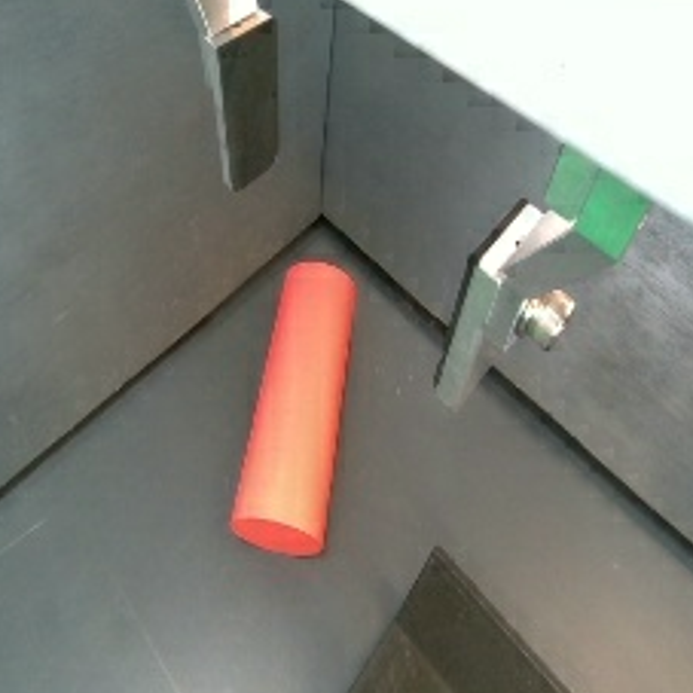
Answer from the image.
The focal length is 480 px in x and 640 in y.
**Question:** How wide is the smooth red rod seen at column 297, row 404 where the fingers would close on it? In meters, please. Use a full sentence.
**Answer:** The estimated width of the smooth red rod seen at column 297, row 404 is 0.053 meters.

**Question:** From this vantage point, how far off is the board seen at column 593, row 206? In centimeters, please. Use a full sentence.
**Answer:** The range from the camera to the board seen at column 593, row 206 is 9.0 centimeters.

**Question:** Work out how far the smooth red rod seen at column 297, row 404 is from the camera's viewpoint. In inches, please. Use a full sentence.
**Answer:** The z-distance from the camera to the smooth red rod seen at column 297, row 404 is 11.4 inches.

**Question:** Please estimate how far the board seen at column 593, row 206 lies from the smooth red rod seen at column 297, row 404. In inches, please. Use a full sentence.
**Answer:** The smooth red rod seen at column 297, row 404 lies at a distance from the board seen at column 593, row 206 of about 8.4 inches.

